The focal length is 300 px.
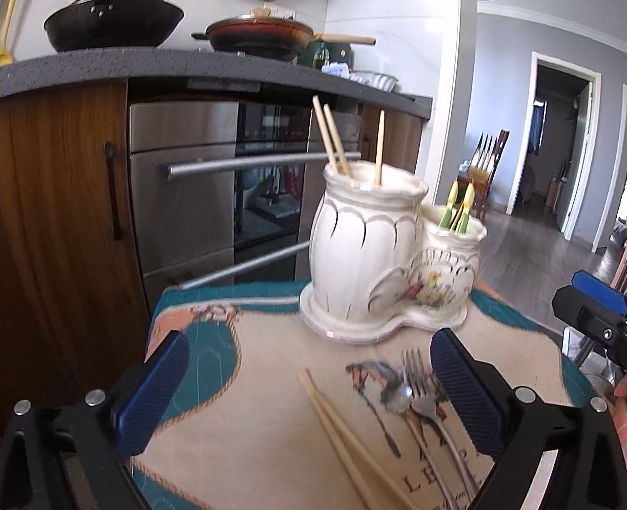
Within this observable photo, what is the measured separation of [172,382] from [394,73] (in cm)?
129.0

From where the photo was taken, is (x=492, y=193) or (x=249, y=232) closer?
(x=249, y=232)

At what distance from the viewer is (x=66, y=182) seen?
0.31 m

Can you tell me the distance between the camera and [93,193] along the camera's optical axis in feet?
1.14

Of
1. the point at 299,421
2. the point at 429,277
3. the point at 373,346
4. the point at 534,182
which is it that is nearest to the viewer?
the point at 299,421

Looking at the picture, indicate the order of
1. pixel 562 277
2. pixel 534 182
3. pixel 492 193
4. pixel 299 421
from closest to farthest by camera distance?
pixel 299 421
pixel 562 277
pixel 492 193
pixel 534 182

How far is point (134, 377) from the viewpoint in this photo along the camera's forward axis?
0.07 metres

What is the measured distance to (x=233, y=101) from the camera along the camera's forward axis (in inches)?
19.26

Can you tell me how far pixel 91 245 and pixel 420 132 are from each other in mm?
1123

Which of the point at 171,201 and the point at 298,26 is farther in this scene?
the point at 298,26

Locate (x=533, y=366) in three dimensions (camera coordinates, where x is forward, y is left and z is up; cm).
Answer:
(24.5, -23.9, -12.1)

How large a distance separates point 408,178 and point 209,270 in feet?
1.50

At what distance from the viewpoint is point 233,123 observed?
488mm

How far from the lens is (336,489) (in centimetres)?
14.6

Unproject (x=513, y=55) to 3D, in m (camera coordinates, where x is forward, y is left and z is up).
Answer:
(2.303, -2.326, 2.271)

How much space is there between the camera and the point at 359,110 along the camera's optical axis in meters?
0.74

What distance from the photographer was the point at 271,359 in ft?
0.80

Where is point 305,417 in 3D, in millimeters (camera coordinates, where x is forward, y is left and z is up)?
(196, 5, -118)

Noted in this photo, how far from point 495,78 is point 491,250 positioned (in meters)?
2.26

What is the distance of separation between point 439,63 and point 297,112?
28.89 inches

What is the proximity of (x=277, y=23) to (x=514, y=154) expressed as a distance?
330.6 cm

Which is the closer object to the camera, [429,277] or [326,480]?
[326,480]

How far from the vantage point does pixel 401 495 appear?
0.14 meters
